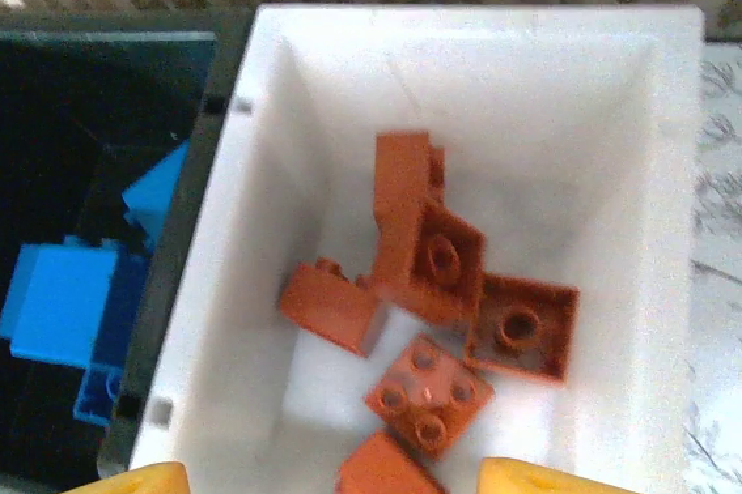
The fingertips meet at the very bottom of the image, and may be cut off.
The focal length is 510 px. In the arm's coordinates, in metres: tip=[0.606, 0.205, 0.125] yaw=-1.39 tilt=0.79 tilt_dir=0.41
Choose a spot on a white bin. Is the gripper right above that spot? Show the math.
White bin: at (560, 109)
Spot straight below the gripper: (382, 475)
Offset right in the image ≈ 0.062 m
Offset up in the image ≈ 0.102 m
Image right, in the arm's axes = (cos(yaw), sin(yaw)) = (cos(-1.39), sin(-1.39)) = (0.180, -0.984)
Image up, in the arm's axes = (-sin(yaw), cos(yaw)) = (0.984, 0.180)
Move = offset right × image right + offset up × image up = 0.062 × (0.180, -0.984) + 0.102 × (0.984, 0.180) = (0.112, -0.043) m
New position = tip + move = (0.606, 0.205) + (0.112, -0.043) = (0.718, 0.162) m
Distance to move = √(0.112² + (-0.043)²) = 0.120 m
Lined up (within 0.02 m)? 0.120 ≥ 0.02, so no
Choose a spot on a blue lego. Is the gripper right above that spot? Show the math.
Blue lego: at (147, 199)
Spot straight below the gripper: (382, 475)
Offset right in the image ≈ -0.086 m
Offset up in the image ≈ 0.103 m
Image right, in the arm's axes = (cos(yaw), sin(yaw)) = (cos(-1.39), sin(-1.39)) = (0.180, -0.984)
Image up, in the arm's axes = (-sin(yaw), cos(yaw)) = (0.984, 0.180)
Move = offset right × image right + offset up × image up = -0.086 × (0.180, -0.984) + 0.103 × (0.984, 0.180) = (0.086, 0.103) m
New position = tip + move = (0.606, 0.205) + (0.086, 0.103) = (0.692, 0.308) m
Distance to move = √(0.086² + 0.103²) = 0.134 m
Lined up (within 0.02 m)? 0.134 ≥ 0.02, so no
